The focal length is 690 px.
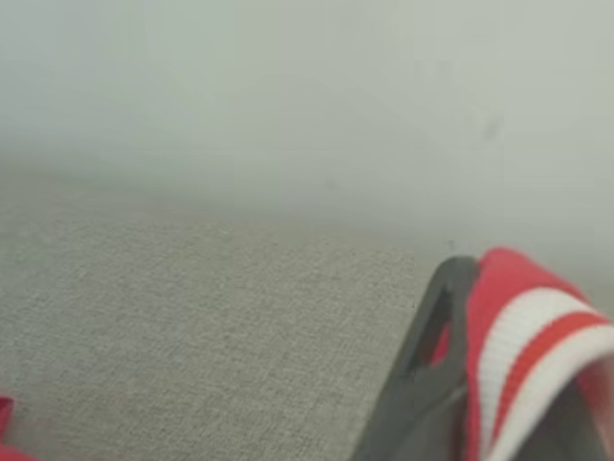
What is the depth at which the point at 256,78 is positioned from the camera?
50.6 centimetres

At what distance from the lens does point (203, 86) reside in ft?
1.743

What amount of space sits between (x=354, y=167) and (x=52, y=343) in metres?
0.241

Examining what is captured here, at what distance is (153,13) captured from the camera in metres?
0.516

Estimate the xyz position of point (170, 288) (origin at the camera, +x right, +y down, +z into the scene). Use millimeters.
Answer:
(-64, 29, 369)

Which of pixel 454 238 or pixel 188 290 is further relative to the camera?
pixel 454 238

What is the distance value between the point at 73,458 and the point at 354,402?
0.103 meters

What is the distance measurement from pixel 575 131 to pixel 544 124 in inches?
0.81

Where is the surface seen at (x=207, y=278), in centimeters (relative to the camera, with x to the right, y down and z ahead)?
(-4.8, 2.5, 37.3)

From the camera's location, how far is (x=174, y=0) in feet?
1.650

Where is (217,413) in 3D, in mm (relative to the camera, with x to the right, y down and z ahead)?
(-34, 72, 286)

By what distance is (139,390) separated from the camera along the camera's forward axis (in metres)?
0.306

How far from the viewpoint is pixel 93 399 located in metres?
0.307

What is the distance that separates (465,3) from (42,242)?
0.908ft

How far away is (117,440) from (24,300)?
122mm

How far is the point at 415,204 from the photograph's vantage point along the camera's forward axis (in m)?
0.503

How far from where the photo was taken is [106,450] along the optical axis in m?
0.281

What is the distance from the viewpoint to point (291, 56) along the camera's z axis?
485 mm

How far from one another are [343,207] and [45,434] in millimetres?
287
